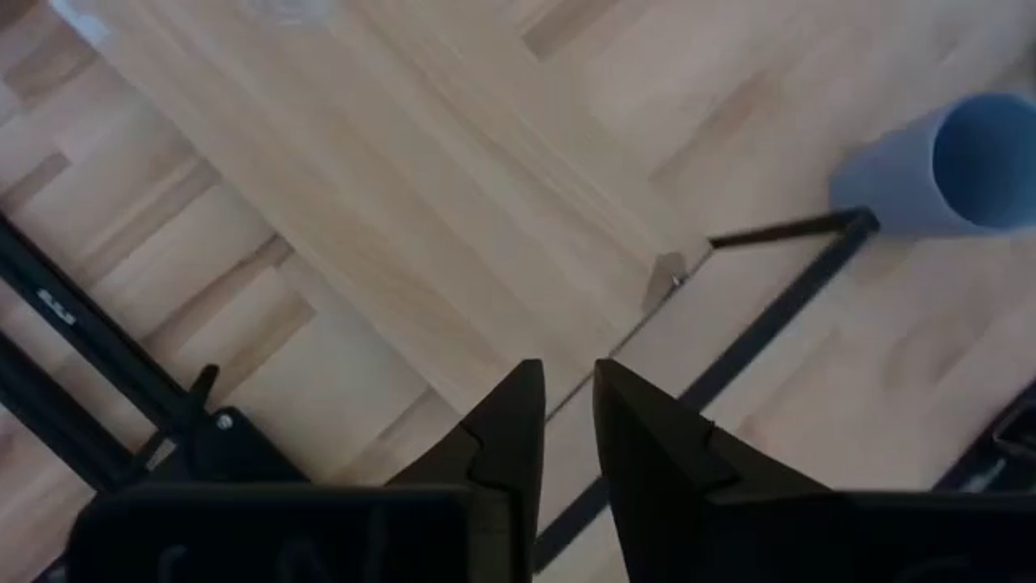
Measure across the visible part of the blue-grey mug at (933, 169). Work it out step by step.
Real size ≈ 7.7 cm
Endpoints: (933, 112), (933, 235)
Size in pixels = 235 − 112 = 123 px
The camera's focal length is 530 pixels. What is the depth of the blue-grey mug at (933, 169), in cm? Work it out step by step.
Distance = focal length × real size ÷ size in pixels = 530 × 7.7 ÷ 123 = 33.2 cm
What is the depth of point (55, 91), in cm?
35.0
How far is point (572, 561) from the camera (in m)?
0.397
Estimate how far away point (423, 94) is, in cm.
33.4
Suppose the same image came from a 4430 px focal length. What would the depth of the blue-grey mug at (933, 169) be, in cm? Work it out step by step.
Distance = focal length × real size ÷ size in pixels = 4430 × 7.7 ÷ 123 = 277.3 cm
